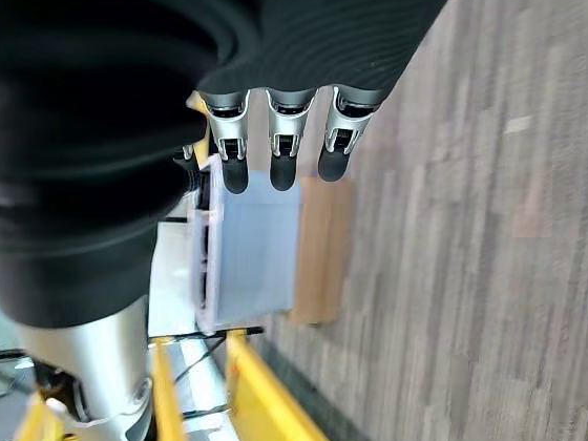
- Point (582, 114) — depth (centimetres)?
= 50.5
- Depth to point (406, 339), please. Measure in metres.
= 0.753
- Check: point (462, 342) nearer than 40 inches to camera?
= yes
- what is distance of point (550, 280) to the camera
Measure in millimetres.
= 531
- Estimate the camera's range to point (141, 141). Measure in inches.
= 2.0
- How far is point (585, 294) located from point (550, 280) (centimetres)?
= 4.5
